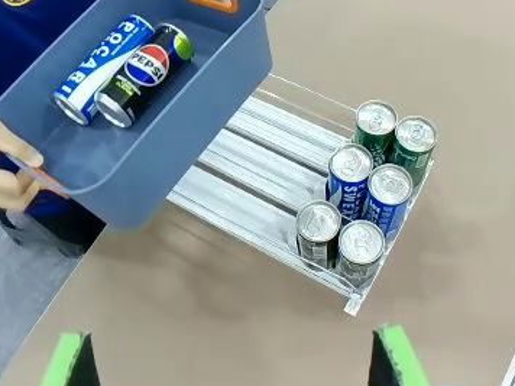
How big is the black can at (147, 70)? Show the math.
Real size ≈ 13.1 cm
Endpoints: (106, 118), (182, 32)
Size in the image = sqrt((182 - 106)^2 + (118 - 32)^2) = 115 px
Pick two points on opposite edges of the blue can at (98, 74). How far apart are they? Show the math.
Real size ≈ 14.4 cm
Endpoints: (66, 115), (143, 19)
Size in the image = sqrt((143 - 66)^2 + (115 - 19)^2) = 123 px
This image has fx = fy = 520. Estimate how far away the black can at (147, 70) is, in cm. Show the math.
Depth = focal length * real size / size in the image = 520 * 13.1 / 115 = 59.2 cm
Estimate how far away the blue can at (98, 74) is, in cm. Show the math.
Depth = focal length * real size / size in the image = 520 * 14.4 / 123 = 60.9 cm
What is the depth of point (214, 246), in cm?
72.5
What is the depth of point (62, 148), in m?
0.595
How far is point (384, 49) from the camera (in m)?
0.841
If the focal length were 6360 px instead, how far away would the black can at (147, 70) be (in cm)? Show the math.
Depth = focal length * real size / size in the image = 6360 * 13.1 / 115 = 724.5 cm
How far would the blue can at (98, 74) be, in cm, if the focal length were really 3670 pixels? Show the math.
Depth = focal length * real size / size in the image = 3670 * 14.4 / 123 = 429.7 cm
